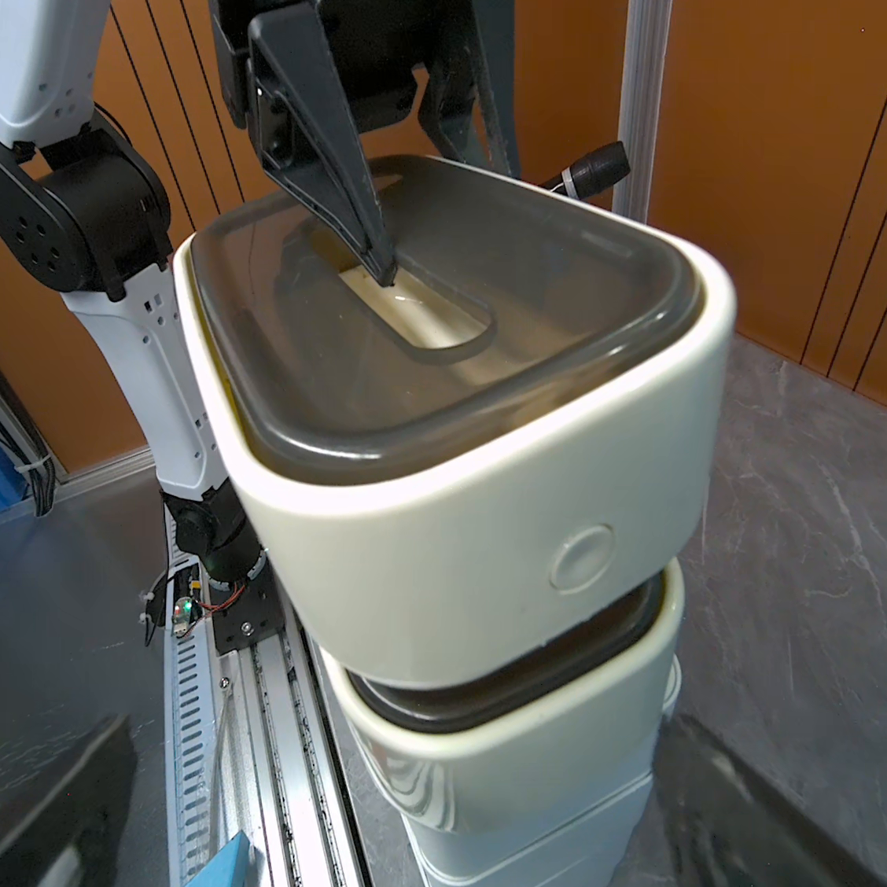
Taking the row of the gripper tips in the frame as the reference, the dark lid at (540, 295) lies above it.
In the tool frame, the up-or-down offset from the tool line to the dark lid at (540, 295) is 6.1 cm up.
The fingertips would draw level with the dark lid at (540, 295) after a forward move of 6.3 cm.
